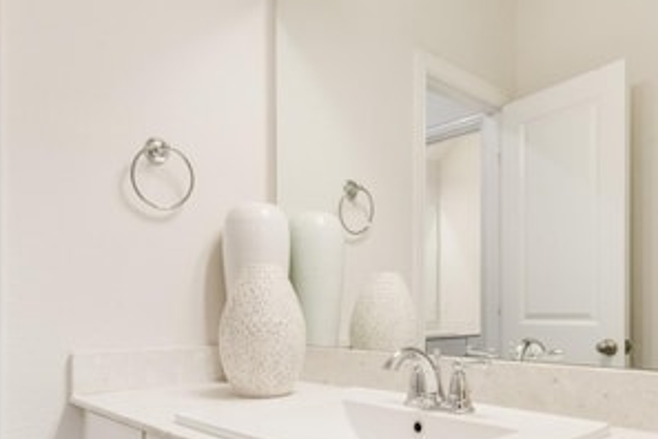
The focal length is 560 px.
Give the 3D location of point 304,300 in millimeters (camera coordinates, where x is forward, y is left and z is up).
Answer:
(1490, 61, -225)

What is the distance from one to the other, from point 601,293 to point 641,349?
0.12m

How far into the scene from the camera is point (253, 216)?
4.65ft

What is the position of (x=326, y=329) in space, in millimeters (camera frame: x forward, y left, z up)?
(1461, 2, -298)

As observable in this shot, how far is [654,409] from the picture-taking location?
84cm

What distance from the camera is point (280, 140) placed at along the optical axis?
1.68 metres

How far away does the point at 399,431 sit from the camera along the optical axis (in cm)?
103

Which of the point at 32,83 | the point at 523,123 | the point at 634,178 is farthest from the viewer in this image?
the point at 32,83

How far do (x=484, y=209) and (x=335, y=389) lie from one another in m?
0.56

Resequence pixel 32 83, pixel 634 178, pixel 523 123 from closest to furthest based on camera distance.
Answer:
pixel 634 178 < pixel 523 123 < pixel 32 83

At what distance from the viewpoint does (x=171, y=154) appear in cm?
150

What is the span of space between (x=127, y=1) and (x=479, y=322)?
3.73 feet

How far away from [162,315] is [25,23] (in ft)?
2.30

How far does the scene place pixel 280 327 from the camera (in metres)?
1.27

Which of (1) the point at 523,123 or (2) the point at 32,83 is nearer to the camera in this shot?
(1) the point at 523,123

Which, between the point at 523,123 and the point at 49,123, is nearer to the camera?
the point at 523,123

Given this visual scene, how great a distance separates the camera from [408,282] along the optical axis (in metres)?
1.32

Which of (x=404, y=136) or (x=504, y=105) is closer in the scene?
(x=504, y=105)

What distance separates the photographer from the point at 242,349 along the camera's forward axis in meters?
1.26

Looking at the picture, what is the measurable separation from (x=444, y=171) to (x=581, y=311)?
0.44 metres

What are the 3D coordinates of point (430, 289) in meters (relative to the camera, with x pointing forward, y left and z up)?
(1.27, -0.24, -0.17)

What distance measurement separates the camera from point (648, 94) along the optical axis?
37.5 inches

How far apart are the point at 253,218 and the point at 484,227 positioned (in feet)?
1.84
